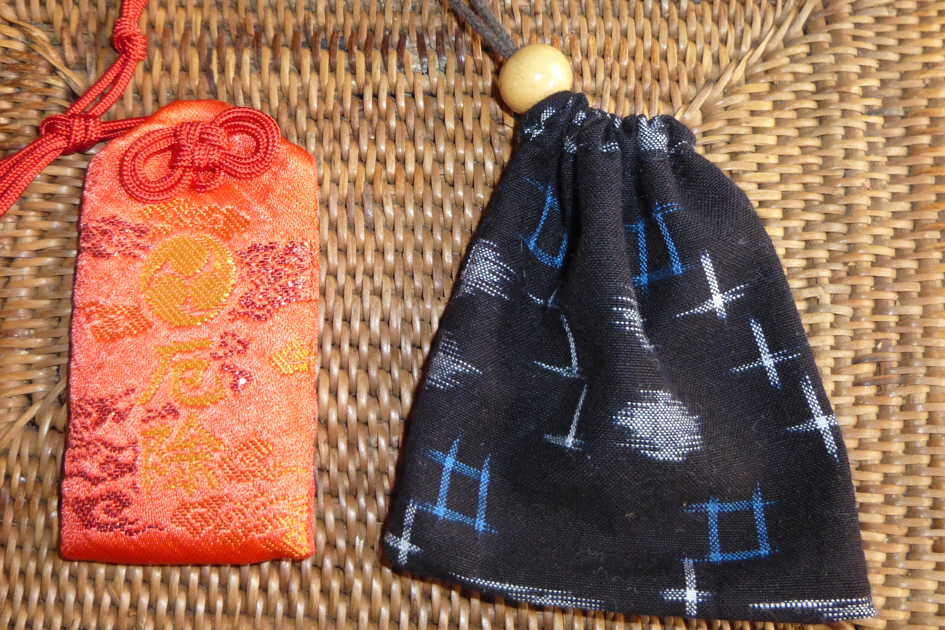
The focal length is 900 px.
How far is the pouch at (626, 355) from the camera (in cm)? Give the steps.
Edges: (579, 94), (579, 609)
Actual span ≈ 9.4 cm
Span in the image = 609 - 94 = 515 px
Depth = focal length · actual span / span in the image = 900 · 9.4 / 515 = 16.4 cm
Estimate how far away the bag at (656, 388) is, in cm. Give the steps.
Edges: (573, 92), (573, 608)
Actual span ≈ 9.4 cm
Span in the image = 608 - 92 = 516 px
Depth = focal length · actual span / span in the image = 900 · 9.4 / 516 = 16.4 cm
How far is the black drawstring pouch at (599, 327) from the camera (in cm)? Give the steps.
Edges: (580, 93), (580, 608)
Actual span ≈ 9.4 cm
Span in the image = 608 - 93 = 515 px
Depth = focal length · actual span / span in the image = 900 · 9.4 / 515 = 16.4 cm
